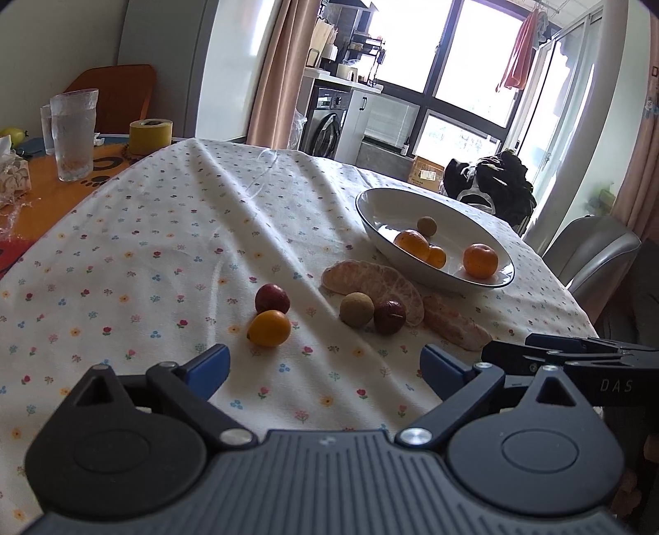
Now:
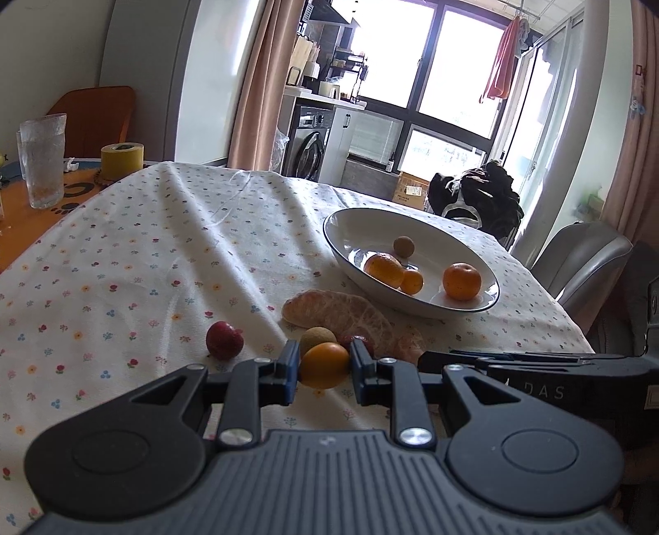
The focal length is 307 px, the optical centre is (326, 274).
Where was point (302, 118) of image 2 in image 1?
[319, 99]
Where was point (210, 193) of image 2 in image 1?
[241, 169]
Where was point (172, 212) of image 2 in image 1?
[207, 185]
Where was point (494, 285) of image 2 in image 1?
[509, 265]
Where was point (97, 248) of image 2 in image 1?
[136, 218]
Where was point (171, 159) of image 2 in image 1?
[192, 135]
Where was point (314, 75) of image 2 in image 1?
[332, 57]
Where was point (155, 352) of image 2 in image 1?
[204, 313]
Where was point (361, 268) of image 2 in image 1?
[393, 242]
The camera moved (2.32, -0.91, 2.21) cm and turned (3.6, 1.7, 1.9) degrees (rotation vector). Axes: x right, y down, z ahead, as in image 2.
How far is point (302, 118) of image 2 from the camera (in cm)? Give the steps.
Match in image 1: (319, 99)
Lens distortion: too large to triangulate
Estimated depth ≈ 159.8 cm
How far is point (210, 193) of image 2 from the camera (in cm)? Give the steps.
Match in image 1: (241, 169)
Lens distortion: too large to triangulate
Estimated depth ≈ 42.1 cm
